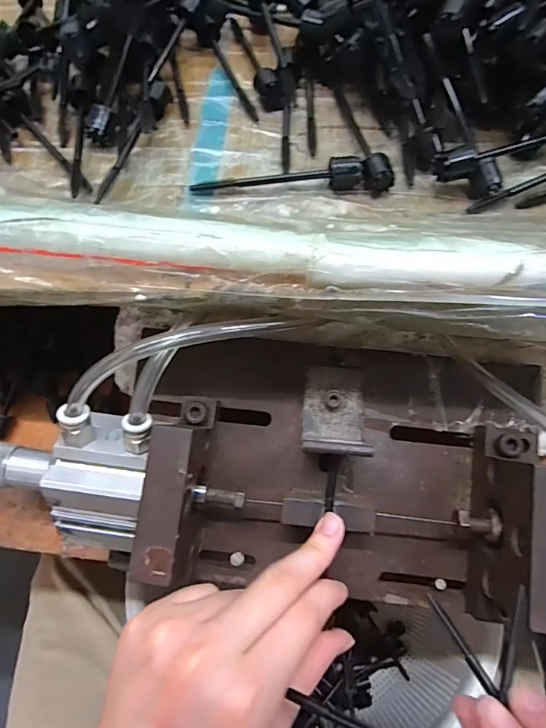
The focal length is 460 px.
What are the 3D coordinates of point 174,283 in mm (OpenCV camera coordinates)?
(-46, -37, 212)

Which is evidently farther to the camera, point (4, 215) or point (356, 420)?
point (356, 420)

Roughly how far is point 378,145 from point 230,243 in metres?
0.12

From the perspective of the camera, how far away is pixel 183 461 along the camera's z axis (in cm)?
21.1

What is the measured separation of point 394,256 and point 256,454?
0.467 feet

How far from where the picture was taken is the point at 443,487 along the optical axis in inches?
10.61

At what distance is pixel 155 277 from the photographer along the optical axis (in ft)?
0.69

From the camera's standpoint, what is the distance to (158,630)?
0.593ft

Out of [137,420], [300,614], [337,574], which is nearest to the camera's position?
[300,614]

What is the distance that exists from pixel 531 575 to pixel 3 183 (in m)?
0.32

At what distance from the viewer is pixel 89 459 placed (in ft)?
0.75

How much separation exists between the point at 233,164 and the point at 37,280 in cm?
11.8

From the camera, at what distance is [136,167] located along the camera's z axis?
0.25 m

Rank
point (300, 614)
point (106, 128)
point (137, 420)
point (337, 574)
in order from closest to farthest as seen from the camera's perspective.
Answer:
point (300, 614)
point (137, 420)
point (106, 128)
point (337, 574)

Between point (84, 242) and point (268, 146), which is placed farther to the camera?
point (268, 146)

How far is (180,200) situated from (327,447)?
0.15m

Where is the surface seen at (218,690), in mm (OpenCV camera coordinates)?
(-19, 114, 160)

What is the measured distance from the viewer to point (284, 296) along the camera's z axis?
0.21 m

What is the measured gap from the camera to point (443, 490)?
26.9 centimetres

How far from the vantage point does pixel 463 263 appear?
0.653 feet

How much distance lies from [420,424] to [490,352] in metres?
0.07

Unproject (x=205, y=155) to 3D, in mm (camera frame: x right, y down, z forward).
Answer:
(-37, -114, 248)

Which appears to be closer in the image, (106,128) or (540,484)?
(540,484)
